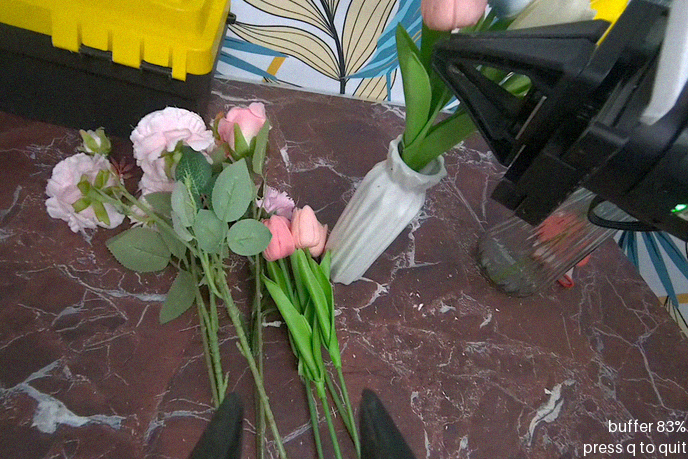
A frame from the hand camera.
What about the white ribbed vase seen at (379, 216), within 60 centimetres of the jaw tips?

Yes.

